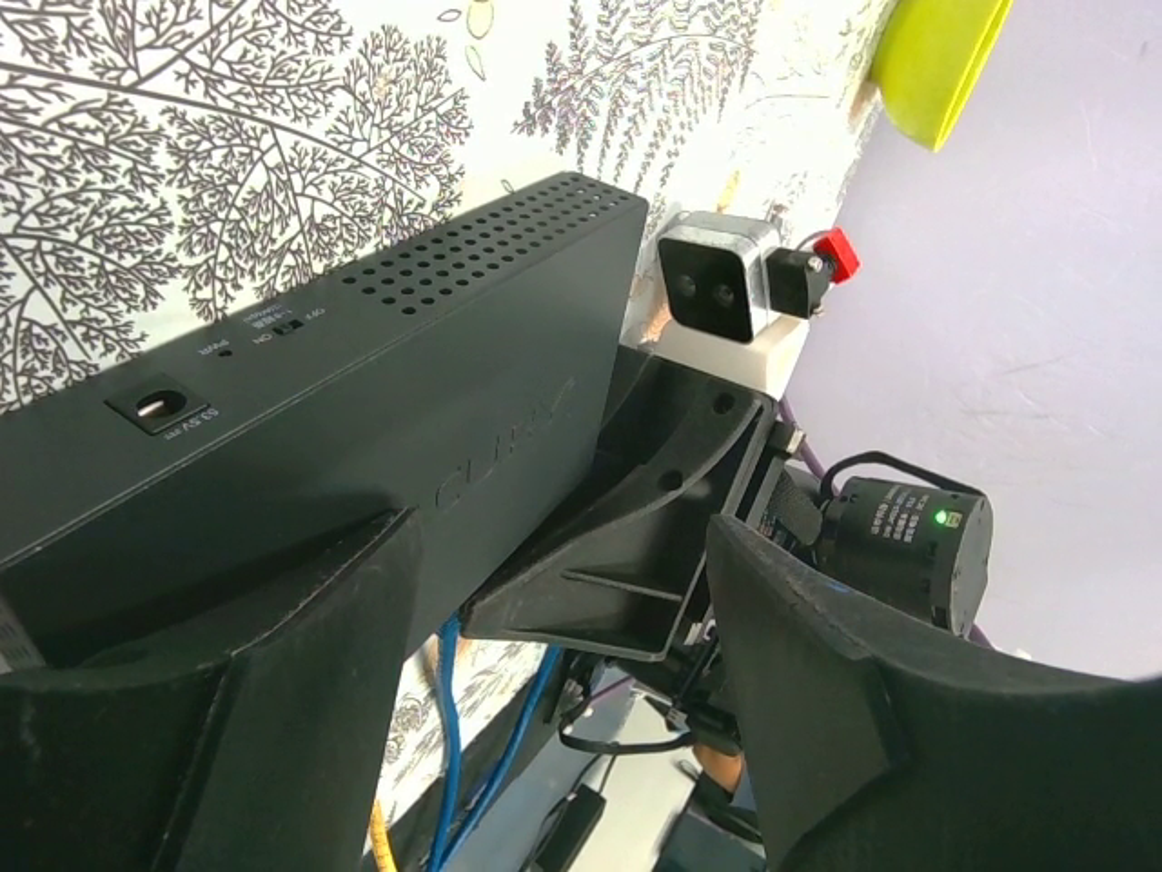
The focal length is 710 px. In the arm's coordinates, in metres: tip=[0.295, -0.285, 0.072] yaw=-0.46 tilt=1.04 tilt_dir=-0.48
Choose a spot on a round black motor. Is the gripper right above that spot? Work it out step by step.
Round black motor: pixel (910, 545)
Going straight down, the gripper lands at: (447, 471)
Gap right in the image ~ 0.122 m
Gap up in the image ~ -0.111 m
Image right, in the arm's axes = (cos(yaw), sin(yaw)) = (cos(-0.46), sin(-0.46)) = (0.896, -0.444)
Image up, in the arm's axes = (-sin(yaw), cos(yaw)) = (0.444, 0.896)
Move = gap right * image right + gap up * image up = 0.122 * (0.896, -0.444) + (-0.111) * (0.444, 0.896) = (0.060, -0.154) m
Goal = tip + move = (0.295, -0.285) + (0.060, -0.154) = (0.355, -0.439) m
Length of the move = sqrt(0.060**2 + (-0.154)**2) = 0.165 m
Lined up (within 0.02 m)? 0.165 >= 0.02, so no
